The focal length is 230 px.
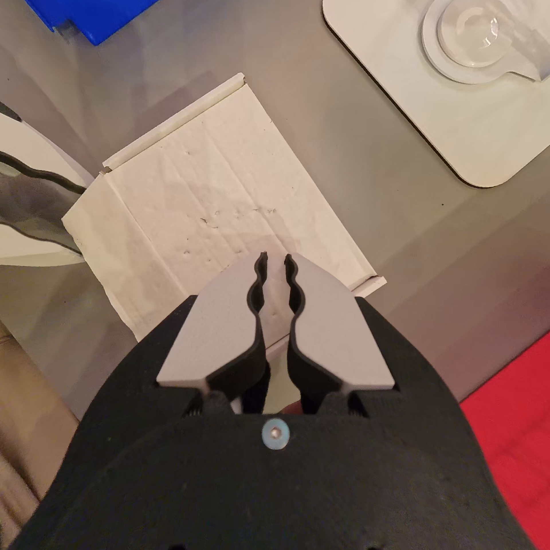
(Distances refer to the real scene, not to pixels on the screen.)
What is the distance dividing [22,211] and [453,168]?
1.191 ft

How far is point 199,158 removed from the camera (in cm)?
14.4

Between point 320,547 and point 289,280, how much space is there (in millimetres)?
98

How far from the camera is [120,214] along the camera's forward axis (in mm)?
143

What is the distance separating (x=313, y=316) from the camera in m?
0.084

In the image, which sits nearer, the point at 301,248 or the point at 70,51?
the point at 301,248

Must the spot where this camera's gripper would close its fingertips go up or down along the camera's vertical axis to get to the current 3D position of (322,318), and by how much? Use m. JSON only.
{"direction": "down", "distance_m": 0.026}

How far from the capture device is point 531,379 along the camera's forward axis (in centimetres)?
16.5

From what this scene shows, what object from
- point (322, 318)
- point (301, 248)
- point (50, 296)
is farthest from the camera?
point (50, 296)

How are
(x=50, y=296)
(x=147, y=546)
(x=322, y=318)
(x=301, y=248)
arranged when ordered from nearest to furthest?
(x=147, y=546)
(x=322, y=318)
(x=301, y=248)
(x=50, y=296)

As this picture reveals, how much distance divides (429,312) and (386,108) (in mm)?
179

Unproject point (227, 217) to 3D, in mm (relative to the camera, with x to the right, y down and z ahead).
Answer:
(-30, -36, 143)

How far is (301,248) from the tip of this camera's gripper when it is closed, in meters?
0.017

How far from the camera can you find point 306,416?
52 millimetres

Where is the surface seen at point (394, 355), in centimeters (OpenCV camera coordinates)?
(3.7, 2.5, 7.1)

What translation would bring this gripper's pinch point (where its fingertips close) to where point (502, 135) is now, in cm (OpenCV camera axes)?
(19.3, -10.8, 5.3)

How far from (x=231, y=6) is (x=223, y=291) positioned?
263 millimetres

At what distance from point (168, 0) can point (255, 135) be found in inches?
7.07

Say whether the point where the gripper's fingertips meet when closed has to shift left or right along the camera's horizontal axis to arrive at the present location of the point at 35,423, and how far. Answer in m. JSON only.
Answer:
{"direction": "left", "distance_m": 0.204}

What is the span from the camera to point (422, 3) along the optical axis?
0.653 feet

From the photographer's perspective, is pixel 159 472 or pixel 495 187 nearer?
pixel 159 472

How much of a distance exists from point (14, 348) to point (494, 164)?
45.2 cm

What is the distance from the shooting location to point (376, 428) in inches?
1.98

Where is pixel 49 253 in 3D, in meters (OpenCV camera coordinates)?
(-0.141, -0.013, 0.145)

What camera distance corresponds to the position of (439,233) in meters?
0.196

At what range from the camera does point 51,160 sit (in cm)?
14.3

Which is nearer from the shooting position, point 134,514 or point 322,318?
point 134,514
